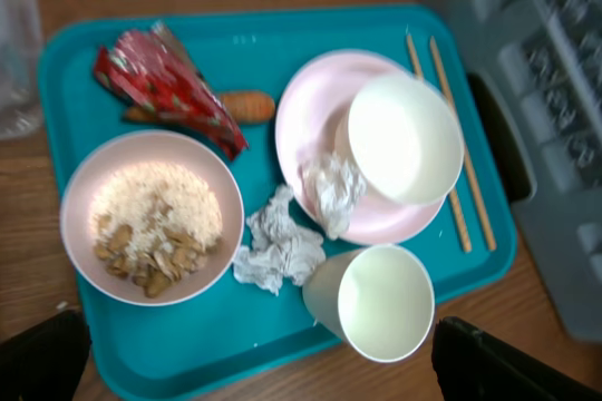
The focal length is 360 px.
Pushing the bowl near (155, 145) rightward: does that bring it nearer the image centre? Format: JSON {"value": "yes"}
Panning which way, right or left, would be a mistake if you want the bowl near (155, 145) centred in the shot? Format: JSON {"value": "right"}
